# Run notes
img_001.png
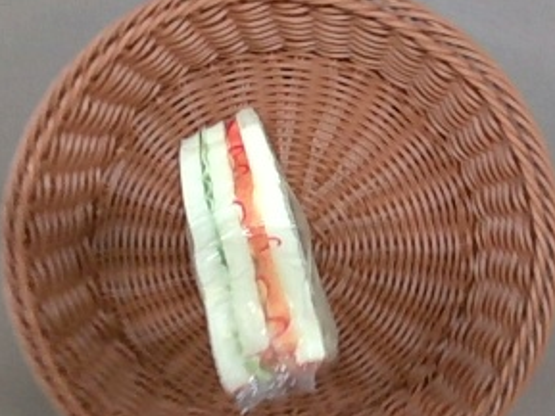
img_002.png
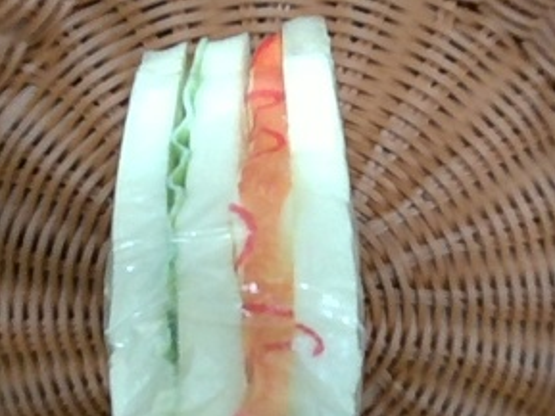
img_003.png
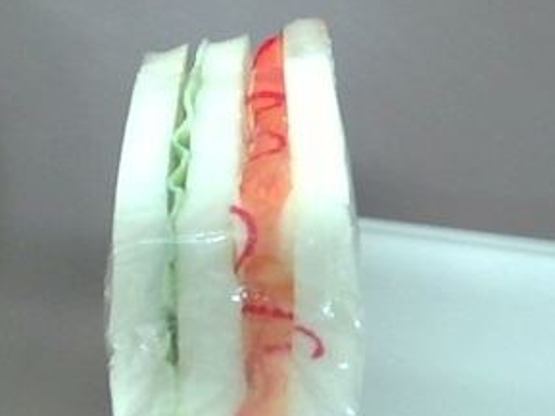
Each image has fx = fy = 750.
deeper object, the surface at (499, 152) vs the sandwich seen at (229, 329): surface at (499, 152)
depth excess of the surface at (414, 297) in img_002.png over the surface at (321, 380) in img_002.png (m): 0.100
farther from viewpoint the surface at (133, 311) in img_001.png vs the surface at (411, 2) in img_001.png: surface at (133, 311) in img_001.png
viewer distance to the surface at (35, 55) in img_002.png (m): 0.230
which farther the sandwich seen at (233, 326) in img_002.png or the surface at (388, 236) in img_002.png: surface at (388, 236) in img_002.png
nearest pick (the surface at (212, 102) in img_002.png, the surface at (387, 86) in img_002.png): surface at (212, 102) in img_002.png
